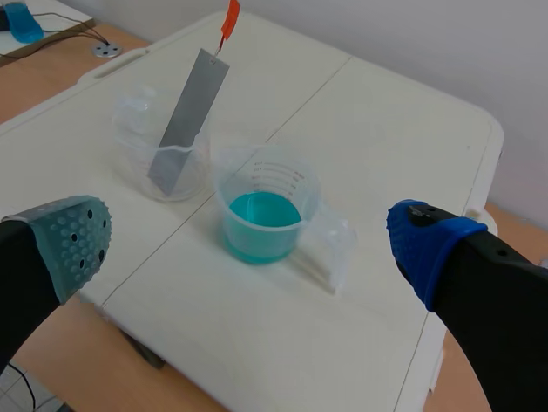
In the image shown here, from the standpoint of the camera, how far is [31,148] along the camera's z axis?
1.310ft

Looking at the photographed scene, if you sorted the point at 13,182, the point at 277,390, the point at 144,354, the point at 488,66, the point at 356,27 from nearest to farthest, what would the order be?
the point at 277,390 < the point at 13,182 < the point at 144,354 < the point at 488,66 < the point at 356,27

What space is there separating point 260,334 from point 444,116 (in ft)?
1.419

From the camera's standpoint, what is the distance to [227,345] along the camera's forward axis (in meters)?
0.295

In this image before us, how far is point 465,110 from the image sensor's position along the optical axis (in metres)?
0.534

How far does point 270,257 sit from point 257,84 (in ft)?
0.992

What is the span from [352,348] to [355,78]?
0.425 m

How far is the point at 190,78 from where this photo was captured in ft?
1.116

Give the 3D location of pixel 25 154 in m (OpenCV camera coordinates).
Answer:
(-0.286, -0.059, 0.393)

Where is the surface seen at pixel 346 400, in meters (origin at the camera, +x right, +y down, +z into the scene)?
(0.059, 0.159, 0.277)

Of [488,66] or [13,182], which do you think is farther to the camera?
[488,66]

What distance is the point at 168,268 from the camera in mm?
331

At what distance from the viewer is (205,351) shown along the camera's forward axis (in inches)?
11.43

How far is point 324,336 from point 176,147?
220 mm

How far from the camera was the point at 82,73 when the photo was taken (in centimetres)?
84.0

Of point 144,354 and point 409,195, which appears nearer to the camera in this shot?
point 409,195

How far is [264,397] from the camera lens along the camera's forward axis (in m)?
0.274

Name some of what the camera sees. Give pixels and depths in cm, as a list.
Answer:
- blue solution (261, 216): 35.2 cm
- plate (188, 120): 34.6 cm
